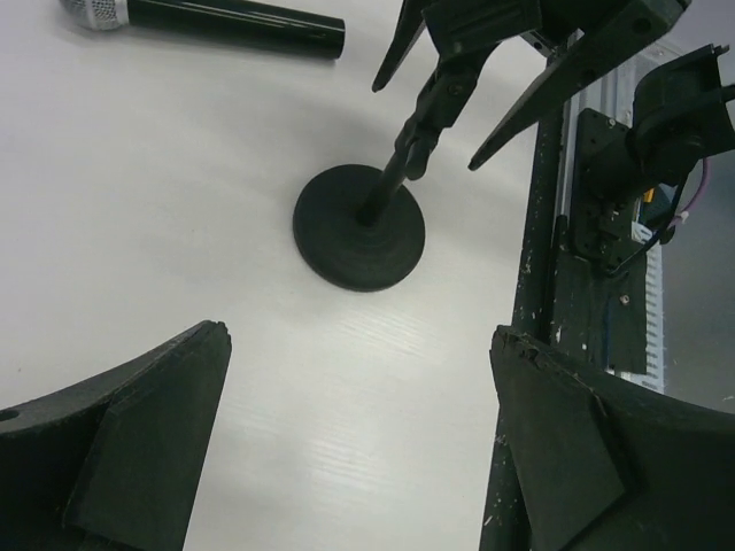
side-to-side offset of the handheld microphone from fingertips
(Unit: millimetres) A rough figure will do.
111 millimeters to the left
What is the projected distance from the fingertips to the handheld microphone along the approach direction? (Unit: millimetres) A rough figure will do.
337 millimeters
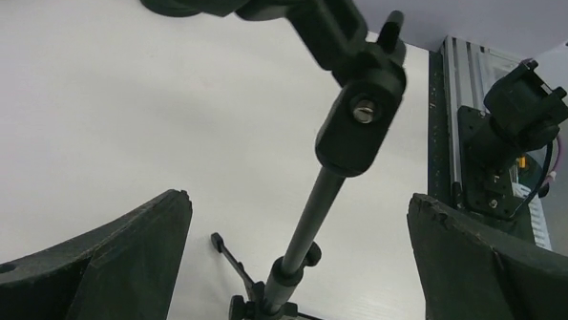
side-to-side offset of the tripod pole at 287,270 from fingertips
(Unit: millimetres) A rough figure will do.
7 millimeters to the left
